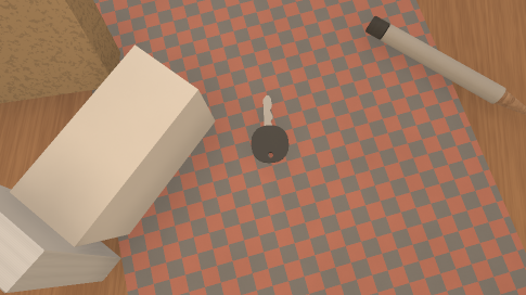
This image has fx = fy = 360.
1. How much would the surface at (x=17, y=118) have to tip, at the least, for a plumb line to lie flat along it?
about 90 deg
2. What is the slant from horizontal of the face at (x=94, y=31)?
about 90 deg
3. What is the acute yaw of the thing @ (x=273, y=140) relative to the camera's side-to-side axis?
about 87 deg
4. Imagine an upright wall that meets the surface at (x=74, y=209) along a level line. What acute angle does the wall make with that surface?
about 90 deg
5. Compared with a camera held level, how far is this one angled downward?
about 81 deg
